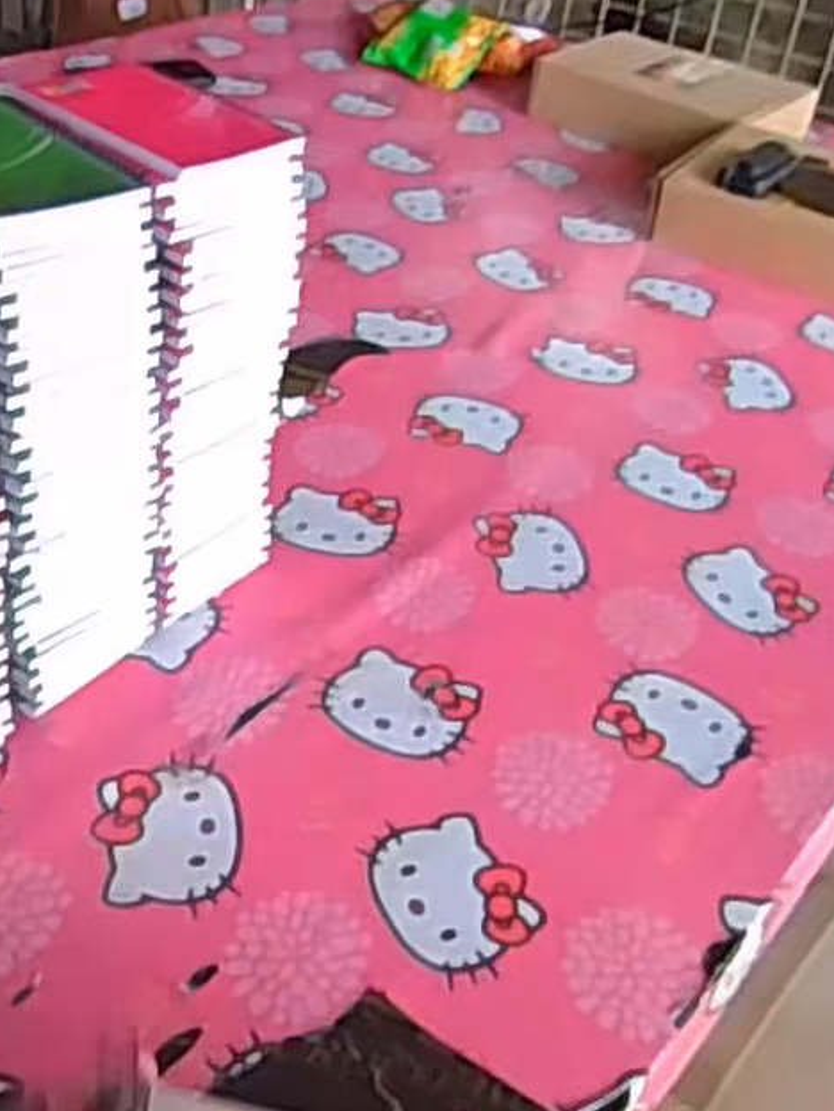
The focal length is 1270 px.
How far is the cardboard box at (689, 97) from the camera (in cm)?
152.0
